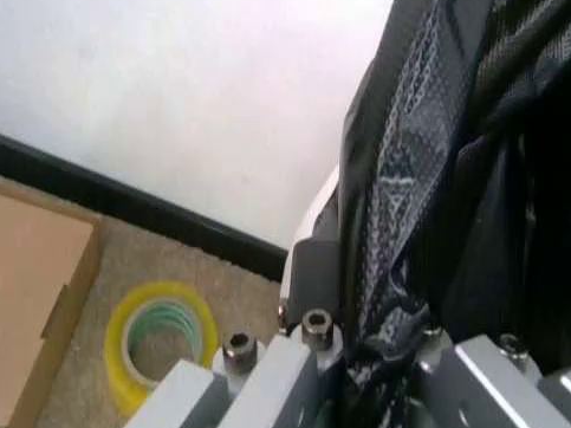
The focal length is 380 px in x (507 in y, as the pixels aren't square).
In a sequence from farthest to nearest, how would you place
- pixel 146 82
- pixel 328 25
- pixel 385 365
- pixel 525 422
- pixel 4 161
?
pixel 4 161, pixel 146 82, pixel 328 25, pixel 385 365, pixel 525 422

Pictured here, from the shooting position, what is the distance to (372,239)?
8.8 centimetres

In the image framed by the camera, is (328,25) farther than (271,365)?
Yes

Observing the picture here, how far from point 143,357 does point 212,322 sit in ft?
0.280

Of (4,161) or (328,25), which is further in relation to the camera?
(4,161)

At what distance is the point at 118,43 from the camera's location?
1.333 ft

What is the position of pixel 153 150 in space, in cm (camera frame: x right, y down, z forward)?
(-15.9, -5.7, 47.9)

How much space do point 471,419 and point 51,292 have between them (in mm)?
443

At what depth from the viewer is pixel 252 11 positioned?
369 mm

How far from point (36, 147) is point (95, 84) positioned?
13.1cm

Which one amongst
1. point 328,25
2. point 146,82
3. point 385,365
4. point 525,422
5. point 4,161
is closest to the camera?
point 525,422

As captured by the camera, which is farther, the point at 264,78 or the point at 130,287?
the point at 130,287

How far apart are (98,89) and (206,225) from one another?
0.178 m

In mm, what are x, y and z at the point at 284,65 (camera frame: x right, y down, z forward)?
(0, -113, 393)

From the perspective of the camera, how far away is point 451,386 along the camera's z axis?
0.260 ft

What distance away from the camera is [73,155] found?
50.4 centimetres

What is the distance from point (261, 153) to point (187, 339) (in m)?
0.197

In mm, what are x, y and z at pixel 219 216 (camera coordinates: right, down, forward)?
(-89, 4, 529)

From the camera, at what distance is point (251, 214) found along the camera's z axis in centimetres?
51.9

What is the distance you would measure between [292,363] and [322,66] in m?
0.339

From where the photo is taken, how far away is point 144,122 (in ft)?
1.500

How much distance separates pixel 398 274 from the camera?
86 millimetres

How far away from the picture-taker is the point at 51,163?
0.503 metres
